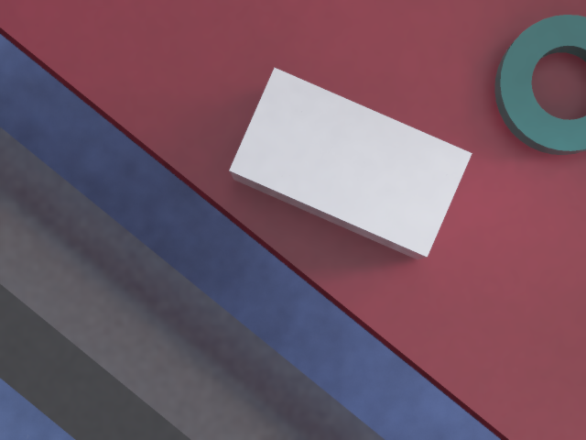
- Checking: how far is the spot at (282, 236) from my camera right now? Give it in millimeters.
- 686 millimeters
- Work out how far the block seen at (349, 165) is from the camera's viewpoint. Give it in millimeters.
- 638 millimeters
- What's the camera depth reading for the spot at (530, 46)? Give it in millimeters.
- 671 millimeters
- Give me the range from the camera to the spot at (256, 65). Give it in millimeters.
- 690 millimeters
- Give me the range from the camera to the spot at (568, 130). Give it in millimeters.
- 669 millimeters
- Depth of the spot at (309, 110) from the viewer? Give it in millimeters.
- 639 millimeters
